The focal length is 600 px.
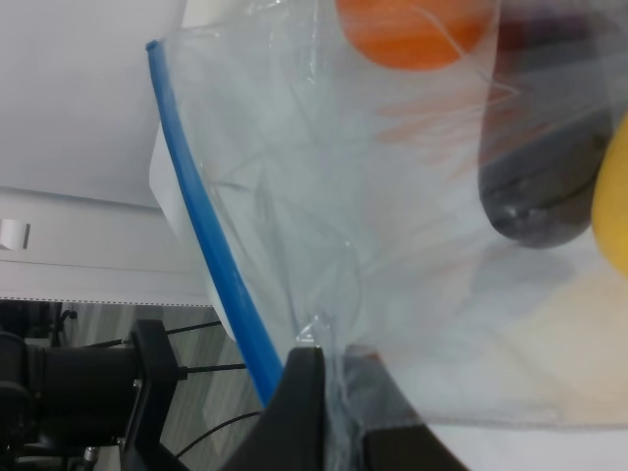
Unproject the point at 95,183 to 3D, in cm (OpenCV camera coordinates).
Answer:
(-35.6, -8.4, 97.1)

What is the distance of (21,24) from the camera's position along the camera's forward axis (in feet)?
2.378

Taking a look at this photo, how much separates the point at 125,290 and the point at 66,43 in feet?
3.206

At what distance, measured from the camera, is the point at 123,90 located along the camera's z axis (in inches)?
32.77

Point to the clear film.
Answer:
(334, 245)

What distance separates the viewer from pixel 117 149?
915 millimetres

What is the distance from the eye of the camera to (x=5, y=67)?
2.524ft

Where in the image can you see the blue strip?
(211, 255)

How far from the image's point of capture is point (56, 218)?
137.4cm

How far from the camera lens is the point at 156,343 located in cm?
59.0

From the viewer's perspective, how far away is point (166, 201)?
0.806 meters

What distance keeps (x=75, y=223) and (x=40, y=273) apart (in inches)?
8.62

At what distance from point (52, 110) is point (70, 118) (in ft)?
0.083

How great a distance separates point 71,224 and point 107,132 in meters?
0.583

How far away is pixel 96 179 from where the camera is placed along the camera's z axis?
3.158ft

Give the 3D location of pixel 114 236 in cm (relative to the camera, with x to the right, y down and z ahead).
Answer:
(-48.8, 0.2, 145.3)
